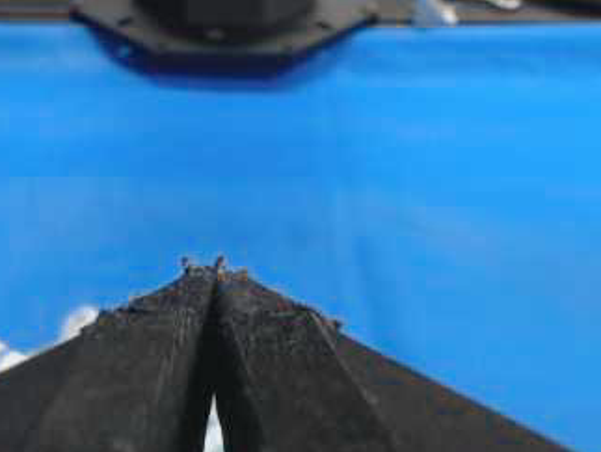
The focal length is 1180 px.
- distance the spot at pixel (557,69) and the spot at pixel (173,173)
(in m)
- Just about 0.27 m.
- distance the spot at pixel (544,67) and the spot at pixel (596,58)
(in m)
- Just about 0.04 m.
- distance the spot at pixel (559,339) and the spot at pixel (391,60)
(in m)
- Just about 0.66 m.
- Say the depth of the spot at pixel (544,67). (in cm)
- The spot at pixel (544,67) sits about 78 cm away.
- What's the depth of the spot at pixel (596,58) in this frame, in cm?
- Around 79 cm.
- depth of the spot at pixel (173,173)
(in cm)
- 66 cm, roughly.
